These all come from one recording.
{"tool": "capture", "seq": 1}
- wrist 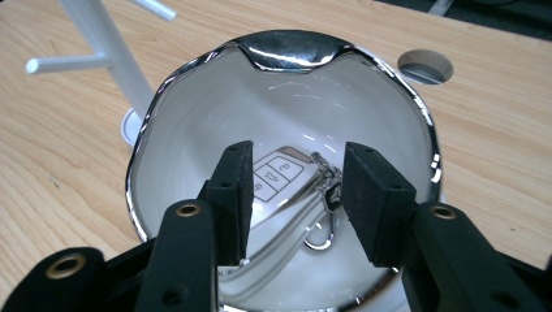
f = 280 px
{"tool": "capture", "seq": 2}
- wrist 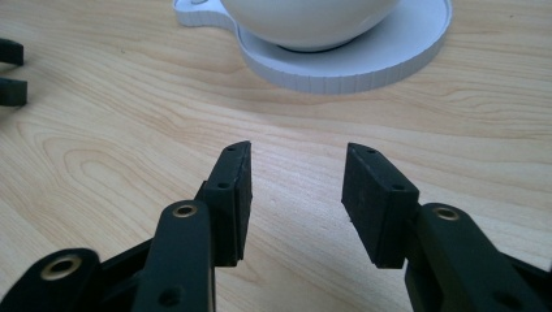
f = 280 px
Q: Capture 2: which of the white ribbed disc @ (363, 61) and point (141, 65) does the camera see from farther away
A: Point (141, 65)
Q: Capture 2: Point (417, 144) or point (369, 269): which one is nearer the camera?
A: Point (369, 269)
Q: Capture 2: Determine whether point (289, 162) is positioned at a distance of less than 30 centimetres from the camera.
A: Yes
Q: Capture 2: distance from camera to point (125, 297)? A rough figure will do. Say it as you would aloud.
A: Six centimetres
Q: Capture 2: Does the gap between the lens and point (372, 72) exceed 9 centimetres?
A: Yes
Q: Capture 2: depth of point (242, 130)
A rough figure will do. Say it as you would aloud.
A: Nineteen centimetres
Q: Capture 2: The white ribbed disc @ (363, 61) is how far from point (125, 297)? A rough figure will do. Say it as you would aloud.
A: Eighteen centimetres
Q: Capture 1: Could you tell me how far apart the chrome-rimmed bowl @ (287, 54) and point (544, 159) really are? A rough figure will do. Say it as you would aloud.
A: Twenty-two centimetres
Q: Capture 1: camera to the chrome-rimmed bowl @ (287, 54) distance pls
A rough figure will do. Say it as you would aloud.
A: Eleven centimetres
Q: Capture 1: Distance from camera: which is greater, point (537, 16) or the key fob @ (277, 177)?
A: Point (537, 16)
